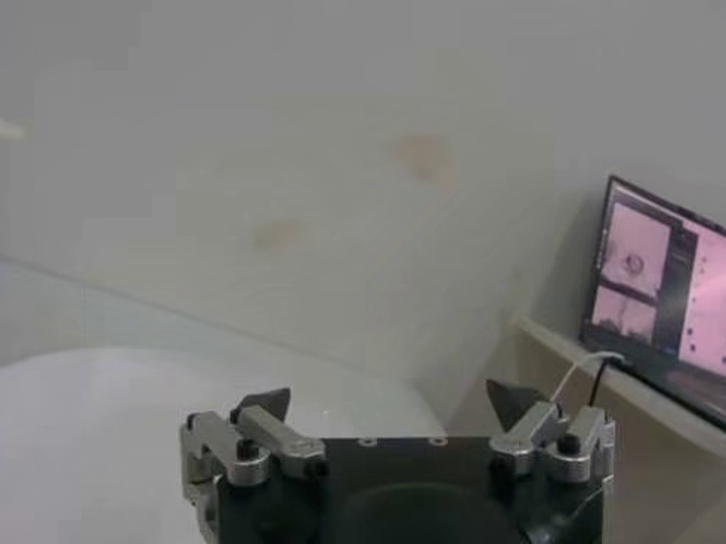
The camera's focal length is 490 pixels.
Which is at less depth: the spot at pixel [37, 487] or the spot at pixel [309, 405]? the spot at pixel [37, 487]
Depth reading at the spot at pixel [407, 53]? 676mm
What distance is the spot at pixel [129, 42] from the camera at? 605mm
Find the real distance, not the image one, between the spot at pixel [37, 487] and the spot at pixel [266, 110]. 506mm
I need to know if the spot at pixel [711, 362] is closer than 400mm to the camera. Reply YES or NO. NO
